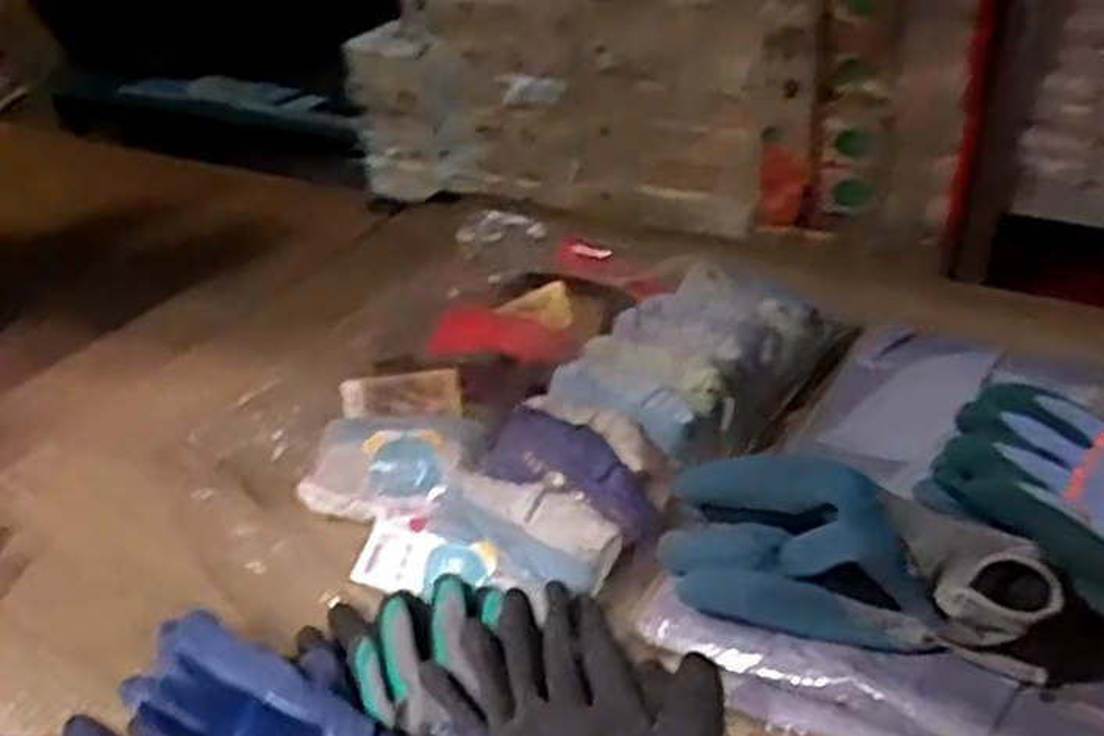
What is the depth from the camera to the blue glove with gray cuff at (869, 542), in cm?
58.7
